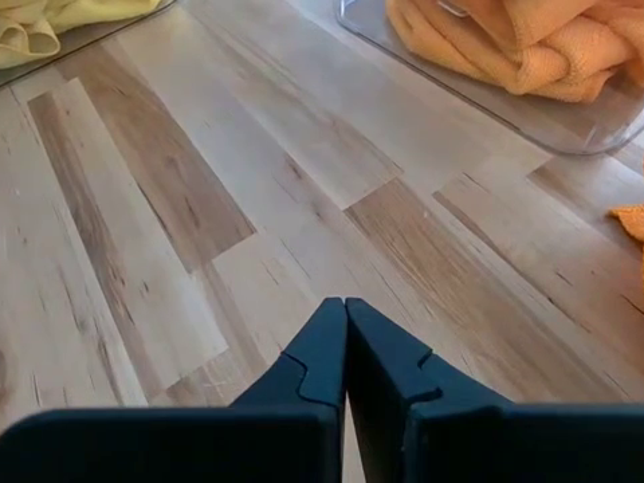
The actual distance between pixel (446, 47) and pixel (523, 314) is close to 180 mm.
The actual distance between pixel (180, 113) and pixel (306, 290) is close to 172 mm.
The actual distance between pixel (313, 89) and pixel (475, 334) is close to 195 mm.
